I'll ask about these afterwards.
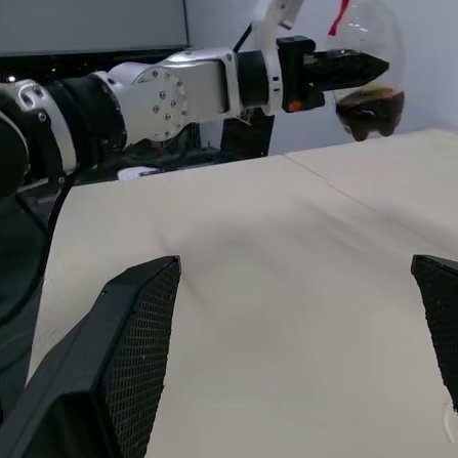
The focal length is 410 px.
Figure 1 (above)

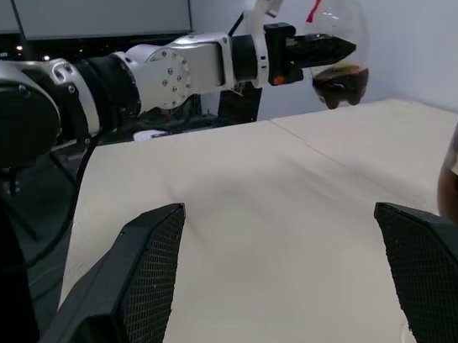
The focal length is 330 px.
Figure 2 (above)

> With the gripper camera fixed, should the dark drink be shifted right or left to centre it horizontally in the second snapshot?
Left
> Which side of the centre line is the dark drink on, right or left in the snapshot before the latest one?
Right
